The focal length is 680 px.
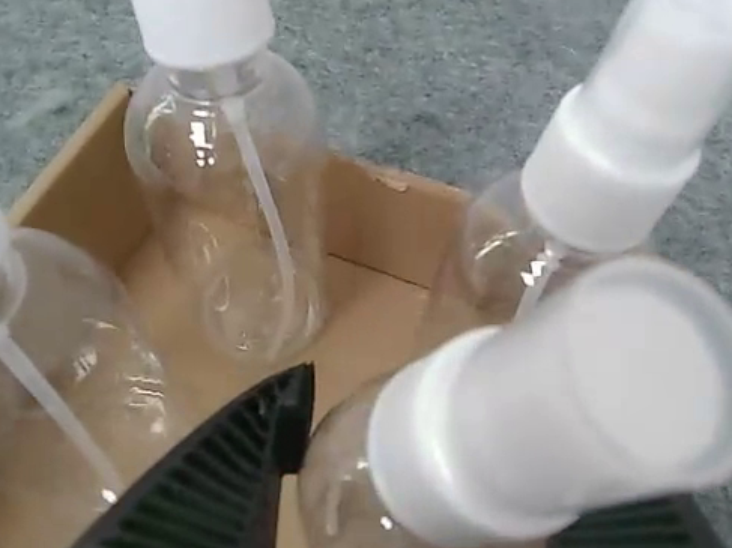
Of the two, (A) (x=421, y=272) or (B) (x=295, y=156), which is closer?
(B) (x=295, y=156)

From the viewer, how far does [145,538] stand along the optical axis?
0.270 ft

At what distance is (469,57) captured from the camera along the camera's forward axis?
29.4cm

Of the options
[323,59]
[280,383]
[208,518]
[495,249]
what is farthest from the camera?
[323,59]

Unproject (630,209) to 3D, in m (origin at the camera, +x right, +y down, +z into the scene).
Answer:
(0.046, -0.011, 0.115)

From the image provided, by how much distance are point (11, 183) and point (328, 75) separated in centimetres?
12.7

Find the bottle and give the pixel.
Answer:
[561,418]

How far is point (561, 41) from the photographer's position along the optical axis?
302 mm

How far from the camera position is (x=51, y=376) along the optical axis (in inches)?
4.70

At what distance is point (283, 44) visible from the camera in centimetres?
29.3

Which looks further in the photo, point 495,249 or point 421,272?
point 421,272

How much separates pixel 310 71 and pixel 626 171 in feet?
0.657

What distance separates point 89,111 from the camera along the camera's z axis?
0.874 feet

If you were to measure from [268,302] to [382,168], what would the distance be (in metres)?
0.049

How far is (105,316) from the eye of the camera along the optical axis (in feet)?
0.419

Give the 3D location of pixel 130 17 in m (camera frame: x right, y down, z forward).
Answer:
(-0.102, -0.111, 0.295)

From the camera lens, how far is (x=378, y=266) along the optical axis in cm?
22.7

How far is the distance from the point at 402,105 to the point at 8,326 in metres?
0.199
